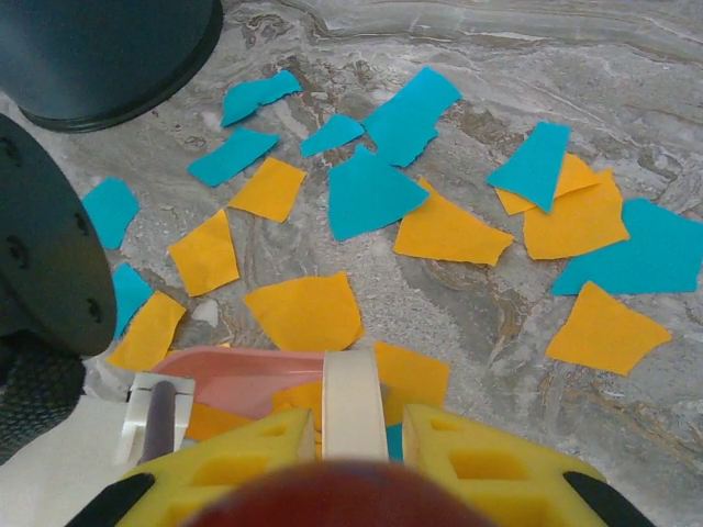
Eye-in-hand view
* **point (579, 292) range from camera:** 25.6 cm.
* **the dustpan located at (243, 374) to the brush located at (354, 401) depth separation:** 17.3 cm.
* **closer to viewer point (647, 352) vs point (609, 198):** Point (647, 352).
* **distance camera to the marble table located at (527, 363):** 24.5 cm.
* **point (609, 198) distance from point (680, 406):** 13.0 cm.
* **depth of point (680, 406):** 22.3 cm.
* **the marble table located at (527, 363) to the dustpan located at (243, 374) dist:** 17.2 cm.
